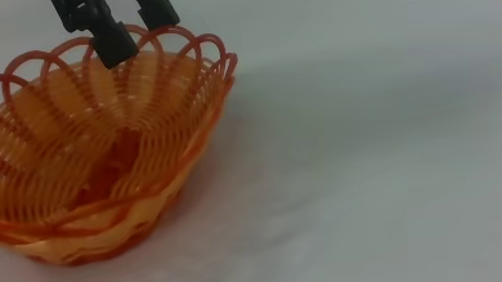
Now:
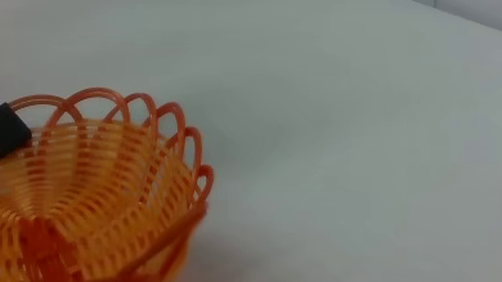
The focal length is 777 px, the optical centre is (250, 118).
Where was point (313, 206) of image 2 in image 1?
[411, 160]
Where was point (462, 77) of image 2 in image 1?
out of view
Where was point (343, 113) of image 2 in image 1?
[439, 67]
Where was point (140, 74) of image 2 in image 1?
[227, 25]
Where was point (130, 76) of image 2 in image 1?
[217, 27]
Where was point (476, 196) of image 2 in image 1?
out of view
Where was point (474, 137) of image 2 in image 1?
out of view
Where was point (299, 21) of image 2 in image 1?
out of view
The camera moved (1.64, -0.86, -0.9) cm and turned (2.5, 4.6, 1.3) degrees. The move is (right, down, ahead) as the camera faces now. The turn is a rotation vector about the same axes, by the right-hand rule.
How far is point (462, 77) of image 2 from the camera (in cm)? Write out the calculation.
In image 1: out of view, so can't triangulate
Estimated depth ≈ 51.9 cm
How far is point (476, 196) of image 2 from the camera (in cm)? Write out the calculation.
In image 1: out of view, so can't triangulate
Estimated depth ≈ 39.1 cm
